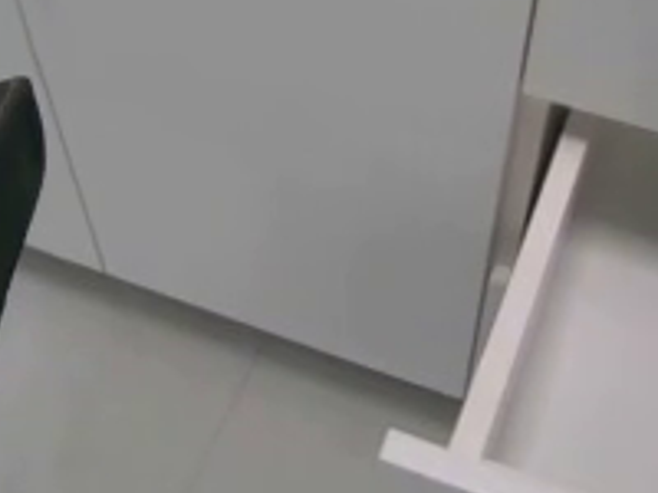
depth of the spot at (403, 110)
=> It's 70.6 cm away.
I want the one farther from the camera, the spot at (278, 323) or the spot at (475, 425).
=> The spot at (278, 323), by depth.
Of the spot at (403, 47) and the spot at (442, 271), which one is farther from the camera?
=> That would be the spot at (442, 271).
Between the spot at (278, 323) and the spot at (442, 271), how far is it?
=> The distance is about 21.7 cm.
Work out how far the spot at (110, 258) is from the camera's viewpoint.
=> 102.7 cm.
